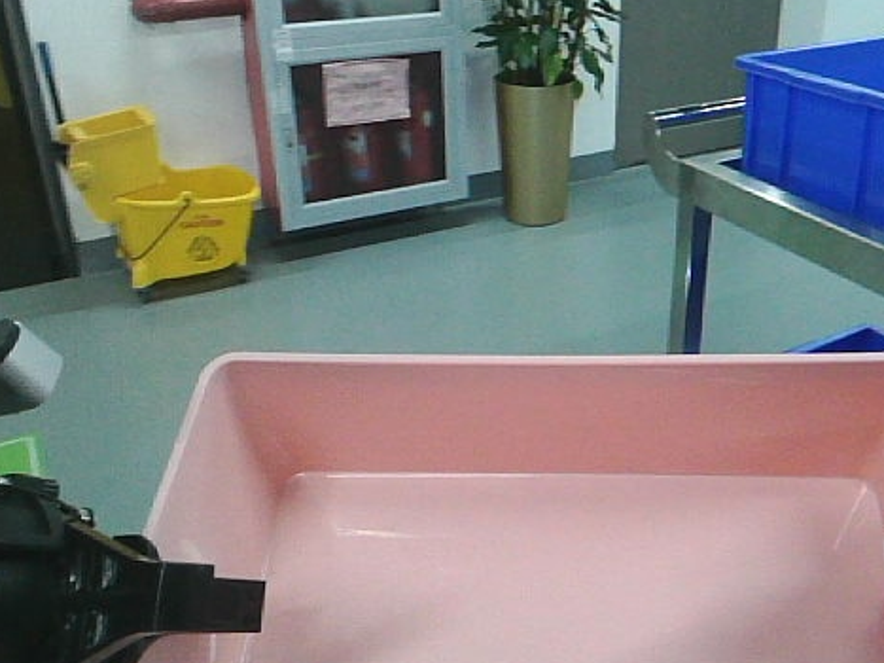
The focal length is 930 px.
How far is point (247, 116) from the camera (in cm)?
324.4
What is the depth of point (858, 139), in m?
1.223
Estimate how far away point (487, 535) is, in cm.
45.6
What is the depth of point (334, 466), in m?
0.472
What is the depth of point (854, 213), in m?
1.234
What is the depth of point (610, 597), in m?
0.437
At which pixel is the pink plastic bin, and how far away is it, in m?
(470, 567), 0.449 m
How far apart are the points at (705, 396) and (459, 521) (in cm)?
14.0
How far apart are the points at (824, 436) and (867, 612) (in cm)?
8.3
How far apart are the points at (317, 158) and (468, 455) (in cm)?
283.8
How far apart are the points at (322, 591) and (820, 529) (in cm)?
24.2
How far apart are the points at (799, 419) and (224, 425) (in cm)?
25.9
